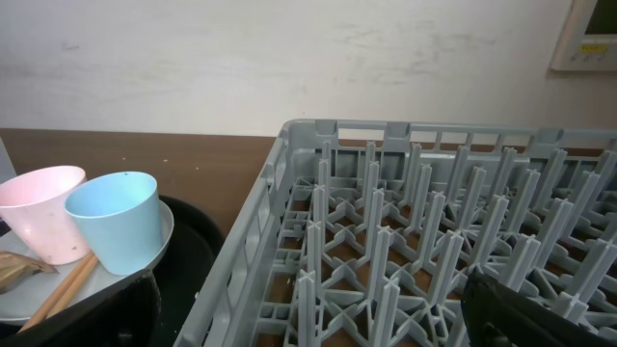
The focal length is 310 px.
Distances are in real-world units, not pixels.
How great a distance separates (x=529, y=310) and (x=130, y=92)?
71.8cm

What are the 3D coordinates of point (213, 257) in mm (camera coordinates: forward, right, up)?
(340, -100, -93)

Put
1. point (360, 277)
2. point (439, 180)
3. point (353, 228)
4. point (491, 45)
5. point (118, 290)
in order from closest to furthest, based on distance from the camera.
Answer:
point (118, 290) < point (360, 277) < point (353, 228) < point (439, 180) < point (491, 45)

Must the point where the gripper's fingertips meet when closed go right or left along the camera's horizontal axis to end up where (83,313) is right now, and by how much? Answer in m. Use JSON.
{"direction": "left", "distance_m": 0.046}

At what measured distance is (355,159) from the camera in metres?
0.452

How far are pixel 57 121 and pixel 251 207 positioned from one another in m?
0.676

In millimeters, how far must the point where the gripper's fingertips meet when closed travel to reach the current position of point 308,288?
133

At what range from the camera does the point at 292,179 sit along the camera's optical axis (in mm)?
440

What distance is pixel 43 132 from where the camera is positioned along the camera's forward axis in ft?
2.235

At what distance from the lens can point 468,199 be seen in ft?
1.105

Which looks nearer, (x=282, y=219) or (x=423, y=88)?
(x=282, y=219)

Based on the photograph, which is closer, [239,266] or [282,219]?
[239,266]

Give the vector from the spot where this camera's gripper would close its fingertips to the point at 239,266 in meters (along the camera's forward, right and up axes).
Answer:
(0.133, -0.048, -0.034)

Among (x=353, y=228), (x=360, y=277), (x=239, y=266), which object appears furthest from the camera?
(x=353, y=228)

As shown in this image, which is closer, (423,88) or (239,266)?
(239,266)

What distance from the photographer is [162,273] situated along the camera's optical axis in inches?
12.70

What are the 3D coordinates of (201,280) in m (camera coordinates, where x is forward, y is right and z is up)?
(0.314, -0.105, -0.108)

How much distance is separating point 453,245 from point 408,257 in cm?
8.3

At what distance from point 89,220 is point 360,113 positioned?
0.470 meters

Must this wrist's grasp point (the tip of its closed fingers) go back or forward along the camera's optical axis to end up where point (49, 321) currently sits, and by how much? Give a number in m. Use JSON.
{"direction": "back", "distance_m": 0.033}

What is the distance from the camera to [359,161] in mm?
449

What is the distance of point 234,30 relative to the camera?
1.808 feet

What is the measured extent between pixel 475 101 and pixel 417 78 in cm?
11.6

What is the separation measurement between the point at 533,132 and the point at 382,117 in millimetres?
255

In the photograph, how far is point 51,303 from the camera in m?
0.257

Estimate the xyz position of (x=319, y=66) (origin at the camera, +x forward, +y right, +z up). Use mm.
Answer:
(566, 25, 191)

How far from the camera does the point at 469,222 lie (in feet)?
1.145
